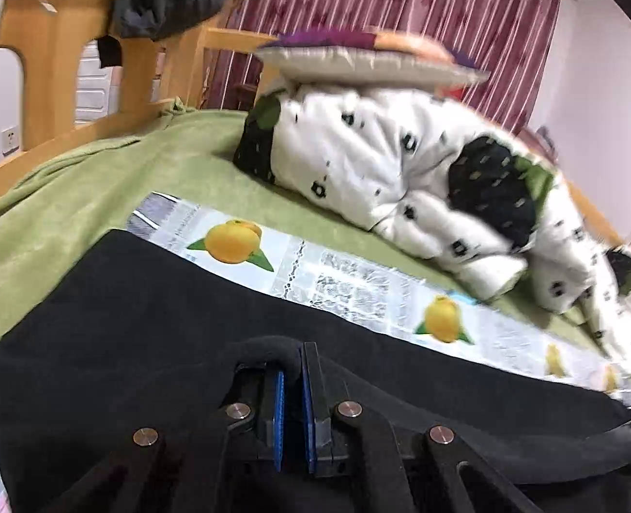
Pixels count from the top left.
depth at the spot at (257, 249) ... 29.7 centimeters
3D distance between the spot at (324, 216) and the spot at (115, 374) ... 33.3 centimeters
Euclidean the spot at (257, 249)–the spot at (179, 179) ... 20.4 centimeters
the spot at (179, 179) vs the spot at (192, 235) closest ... the spot at (192, 235)
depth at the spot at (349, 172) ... 37.8 centimeters
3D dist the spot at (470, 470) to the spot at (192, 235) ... 29.1 centimeters
